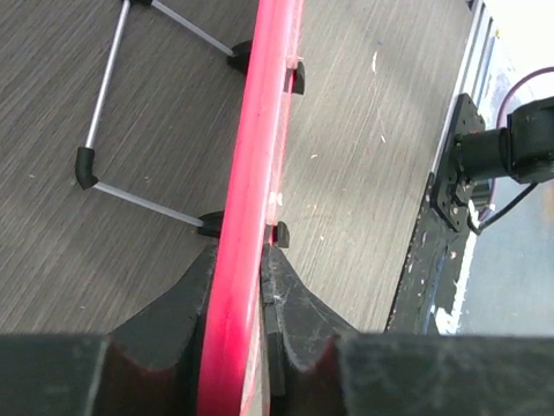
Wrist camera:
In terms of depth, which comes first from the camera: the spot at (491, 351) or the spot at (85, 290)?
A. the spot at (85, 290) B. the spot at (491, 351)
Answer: B
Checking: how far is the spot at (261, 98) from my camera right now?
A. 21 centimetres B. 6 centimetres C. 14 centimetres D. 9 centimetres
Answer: D
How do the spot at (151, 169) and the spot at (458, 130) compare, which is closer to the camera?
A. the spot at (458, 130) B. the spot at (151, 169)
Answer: B
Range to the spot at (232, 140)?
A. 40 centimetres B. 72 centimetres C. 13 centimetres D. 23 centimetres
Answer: A
